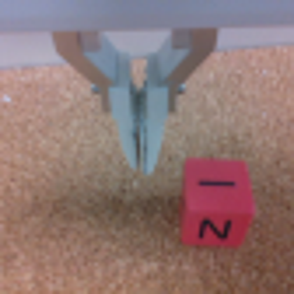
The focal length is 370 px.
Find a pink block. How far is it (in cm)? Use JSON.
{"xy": [218, 208], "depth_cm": 18.6}
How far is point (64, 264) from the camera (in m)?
0.200
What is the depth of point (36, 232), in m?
0.211
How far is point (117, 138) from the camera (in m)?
0.261
